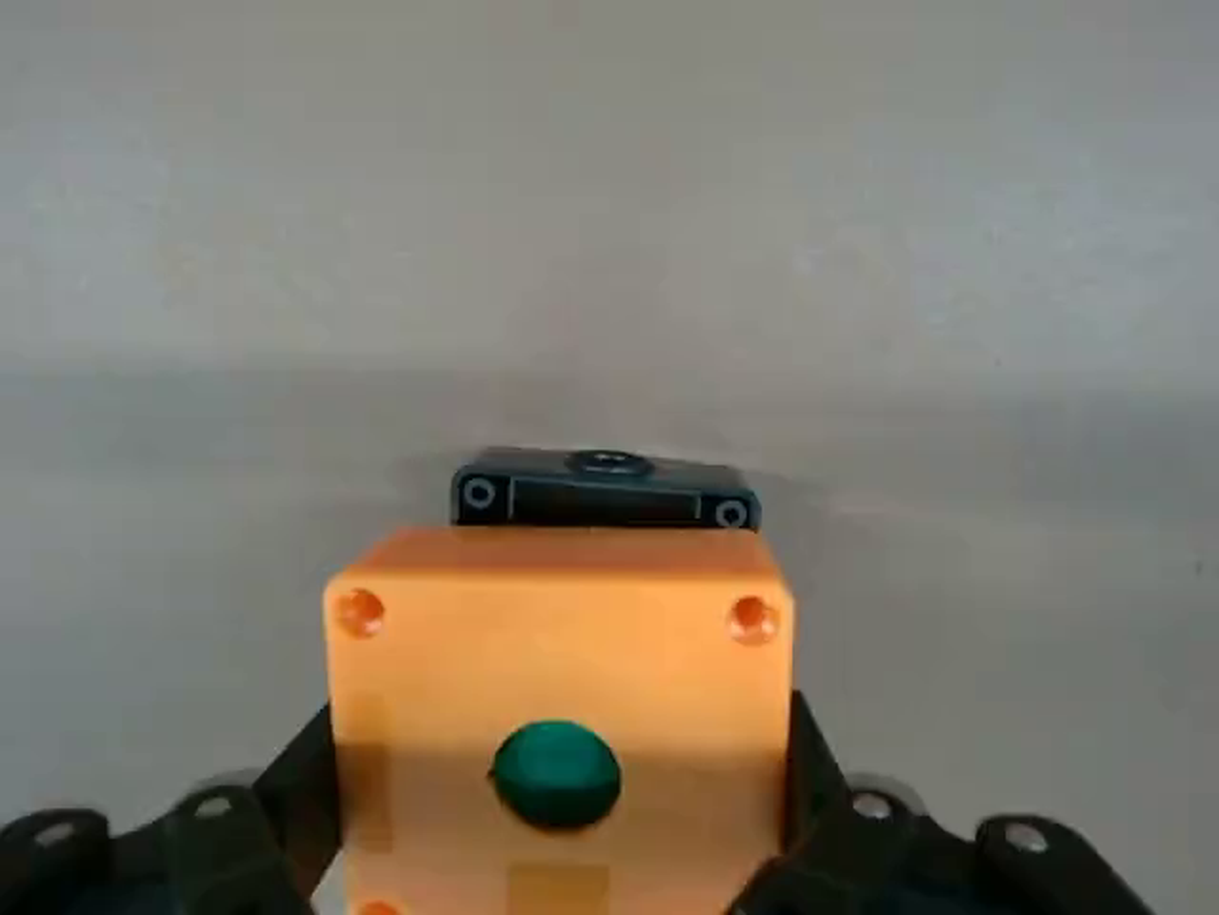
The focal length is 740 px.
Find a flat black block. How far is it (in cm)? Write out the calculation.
Pixel: (608, 490)
Edges: (452, 486), (751, 491)
Apparent span = √((751 − 452)² + (491 − 486)²) = 299 px
Real span ≈ 6.7 cm
Depth = focal length × real span / apparent span = 740 × 6.7 / 299 = 16.6 cm
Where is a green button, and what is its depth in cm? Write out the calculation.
Pixel: (557, 774)
Edges: (505, 740), (610, 810)
Apparent span = √((610 − 505)² + (810 − 740)²) = 126 px
Real span ≈ 2.1 cm
Depth = focal length × real span / apparent span = 740 × 2.1 / 126 = 12.3 cm
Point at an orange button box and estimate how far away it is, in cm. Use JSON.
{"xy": [553, 647], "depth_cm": 12.2}
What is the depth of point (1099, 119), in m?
0.177
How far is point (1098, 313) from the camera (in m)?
0.185
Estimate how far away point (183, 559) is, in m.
0.203
